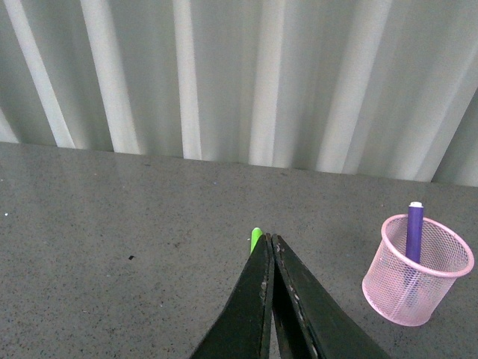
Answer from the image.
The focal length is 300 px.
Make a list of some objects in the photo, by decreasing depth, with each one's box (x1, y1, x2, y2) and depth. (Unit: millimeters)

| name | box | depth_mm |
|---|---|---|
| purple marker | [406, 202, 423, 263] | 339 |
| pink mesh cup | [362, 215, 474, 326] | 316 |

